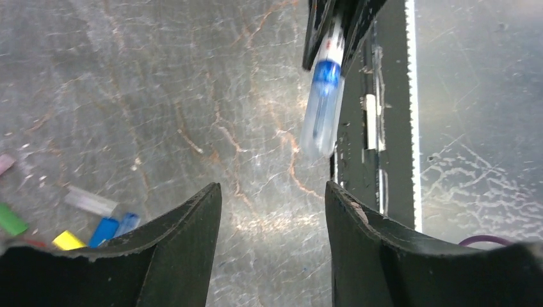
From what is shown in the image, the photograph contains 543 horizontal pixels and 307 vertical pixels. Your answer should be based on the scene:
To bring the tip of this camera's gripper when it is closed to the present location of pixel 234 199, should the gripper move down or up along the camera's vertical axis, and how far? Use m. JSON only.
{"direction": "down", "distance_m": 0.029}

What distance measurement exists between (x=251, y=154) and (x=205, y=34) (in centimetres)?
13.7

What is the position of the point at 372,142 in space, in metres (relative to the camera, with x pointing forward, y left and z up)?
(0.348, -0.122, 0.014)

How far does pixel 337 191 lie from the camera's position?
4.93 inches

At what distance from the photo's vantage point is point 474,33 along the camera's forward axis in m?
0.407

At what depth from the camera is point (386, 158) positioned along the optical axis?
35.0cm

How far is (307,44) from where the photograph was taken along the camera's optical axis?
13.8 centimetres

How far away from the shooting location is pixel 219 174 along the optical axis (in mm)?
291

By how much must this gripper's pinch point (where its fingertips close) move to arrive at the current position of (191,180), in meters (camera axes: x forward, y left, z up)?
(0.133, 0.084, -0.008)

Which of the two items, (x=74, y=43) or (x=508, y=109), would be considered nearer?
(x=74, y=43)

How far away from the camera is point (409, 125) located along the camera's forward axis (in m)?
0.364

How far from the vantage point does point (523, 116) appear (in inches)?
16.92

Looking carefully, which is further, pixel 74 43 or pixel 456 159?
pixel 456 159

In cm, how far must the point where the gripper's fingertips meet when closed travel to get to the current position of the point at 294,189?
17.0

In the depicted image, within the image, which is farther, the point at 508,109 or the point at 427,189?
the point at 508,109

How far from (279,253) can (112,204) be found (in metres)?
0.177

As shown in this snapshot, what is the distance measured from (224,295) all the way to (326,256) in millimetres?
122

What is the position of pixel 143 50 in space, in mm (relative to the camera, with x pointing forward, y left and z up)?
(273, 131, 104)

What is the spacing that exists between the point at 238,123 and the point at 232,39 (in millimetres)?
92

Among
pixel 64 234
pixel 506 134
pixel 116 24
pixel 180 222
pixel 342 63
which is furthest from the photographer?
pixel 506 134

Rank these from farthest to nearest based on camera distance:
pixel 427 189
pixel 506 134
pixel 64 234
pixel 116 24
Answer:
pixel 506 134, pixel 427 189, pixel 116 24, pixel 64 234

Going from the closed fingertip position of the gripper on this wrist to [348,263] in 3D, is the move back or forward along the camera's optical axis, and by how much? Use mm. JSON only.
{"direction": "back", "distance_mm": 49}

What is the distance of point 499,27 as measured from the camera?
42.2 cm

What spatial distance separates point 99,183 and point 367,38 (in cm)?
34.5

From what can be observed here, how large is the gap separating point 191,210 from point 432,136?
1.208ft

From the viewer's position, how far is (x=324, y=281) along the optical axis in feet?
1.057

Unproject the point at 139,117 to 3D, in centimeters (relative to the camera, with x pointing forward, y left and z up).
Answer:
(27.0, 13.4, 3.6)
